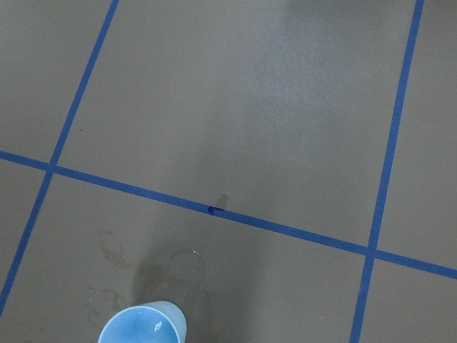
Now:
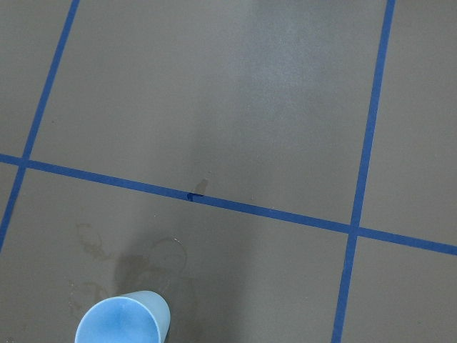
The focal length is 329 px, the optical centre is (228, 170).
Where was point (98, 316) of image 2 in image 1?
[118, 324]
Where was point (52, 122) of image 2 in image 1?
[80, 131]
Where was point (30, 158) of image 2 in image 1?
[57, 164]
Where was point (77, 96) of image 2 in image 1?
[106, 107]
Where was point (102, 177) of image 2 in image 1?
[126, 187]
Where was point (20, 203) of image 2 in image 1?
[45, 208]
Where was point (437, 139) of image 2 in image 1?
[456, 166]
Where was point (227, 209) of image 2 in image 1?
[246, 224]
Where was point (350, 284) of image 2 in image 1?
[365, 306]
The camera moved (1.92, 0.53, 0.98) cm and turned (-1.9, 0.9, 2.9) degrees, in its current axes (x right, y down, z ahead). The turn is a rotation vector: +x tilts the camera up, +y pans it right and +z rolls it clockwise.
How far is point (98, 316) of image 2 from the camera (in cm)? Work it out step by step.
In image 1: (118, 324)
Lens distortion: small
With the camera's turn undone = (118, 324) rotated by (1.9, -0.9, -2.9) degrees = (122, 317)
Disparity in x = 122 - 98 = 24 px
Pixels from centre = 122 - 228 = -106 px
Depth = (focal length * move right - pixels from centre * move ahead) / disparity = (329 * 1.92 - (-106) * 0.98) / 24 = (631.68 - (-103.88)) / 24 = 735.56 / 24 = 30.6 cm
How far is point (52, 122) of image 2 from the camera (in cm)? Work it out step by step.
In image 1: (80, 131)
Lens distortion: small
With the camera's turn undone = (80, 131) rotated by (1.9, -0.9, -2.9) degrees = (71, 127)
Disparity in x = 71 - 52 = 19 px
Pixels from centre = 71 - 228 = -157 px
Depth = (focal length * move right - pixels from centre * move ahead) / disparity = (329 * 1.92 - (-157) * 0.98) / 19 = (631.68 - (-153.86)) / 19 = 785.54 / 19 = 41.3 cm
